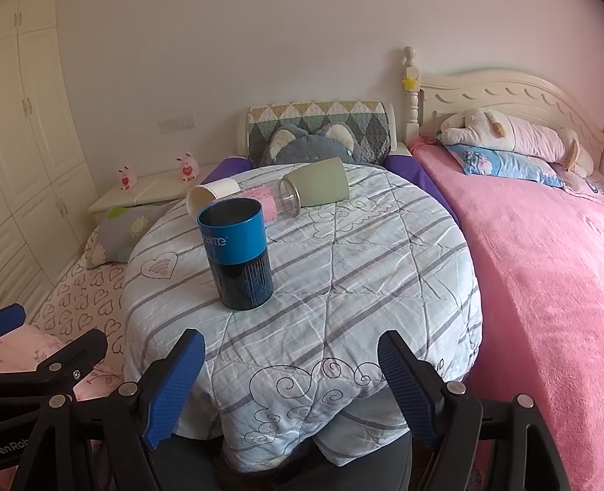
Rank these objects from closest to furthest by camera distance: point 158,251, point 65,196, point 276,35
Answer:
point 158,251
point 276,35
point 65,196

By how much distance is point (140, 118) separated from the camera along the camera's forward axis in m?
1.368

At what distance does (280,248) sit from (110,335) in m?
0.838

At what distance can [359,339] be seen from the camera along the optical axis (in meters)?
0.246

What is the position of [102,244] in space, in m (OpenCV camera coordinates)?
(-1.012, -0.022, 1.116)

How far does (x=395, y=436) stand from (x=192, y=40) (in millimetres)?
1743

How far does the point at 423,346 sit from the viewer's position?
0.778 feet

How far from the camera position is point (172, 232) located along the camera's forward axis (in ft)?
1.461

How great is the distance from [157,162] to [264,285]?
5.396 ft

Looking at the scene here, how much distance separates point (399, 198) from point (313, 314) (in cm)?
30.2

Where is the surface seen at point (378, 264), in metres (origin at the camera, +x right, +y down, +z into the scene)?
(0.096, 0.023, 0.330)

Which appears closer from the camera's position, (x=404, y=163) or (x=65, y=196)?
(x=404, y=163)

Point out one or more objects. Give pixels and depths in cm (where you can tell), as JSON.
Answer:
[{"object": "grey cat cushion", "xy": [313, 147], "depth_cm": 106.8}, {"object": "pink bed", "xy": [560, 270]}, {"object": "plush toy", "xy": [516, 136]}]

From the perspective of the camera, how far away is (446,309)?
10.55 inches

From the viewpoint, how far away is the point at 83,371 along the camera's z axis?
9.1 cm

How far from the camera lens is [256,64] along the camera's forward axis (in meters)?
1.166

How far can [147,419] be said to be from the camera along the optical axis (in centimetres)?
5.7
